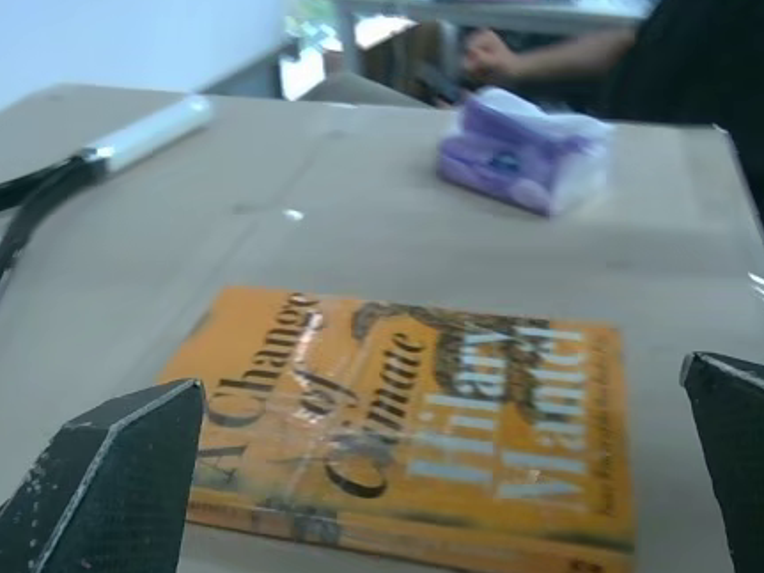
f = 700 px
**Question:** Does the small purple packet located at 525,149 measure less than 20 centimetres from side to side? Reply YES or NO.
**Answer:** YES

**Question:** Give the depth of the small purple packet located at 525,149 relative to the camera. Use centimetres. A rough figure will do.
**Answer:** 53 centimetres

